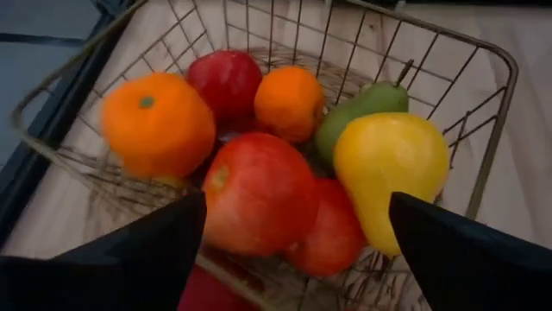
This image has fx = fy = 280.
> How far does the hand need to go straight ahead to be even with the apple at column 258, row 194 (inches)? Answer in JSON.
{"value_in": 1.6}
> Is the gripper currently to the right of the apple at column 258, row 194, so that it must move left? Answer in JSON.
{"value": true}
